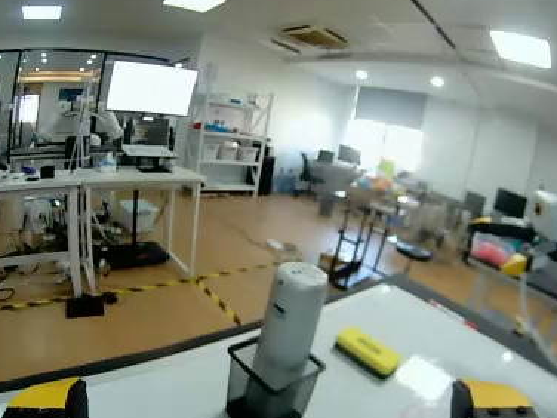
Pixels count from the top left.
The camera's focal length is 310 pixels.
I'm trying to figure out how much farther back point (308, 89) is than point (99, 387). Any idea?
Something like 5.25 m.

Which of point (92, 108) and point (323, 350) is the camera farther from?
I'd go with point (92, 108).

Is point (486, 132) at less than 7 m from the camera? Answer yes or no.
Yes

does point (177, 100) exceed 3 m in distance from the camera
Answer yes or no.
No

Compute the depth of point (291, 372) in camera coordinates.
It's 0.27 m away.

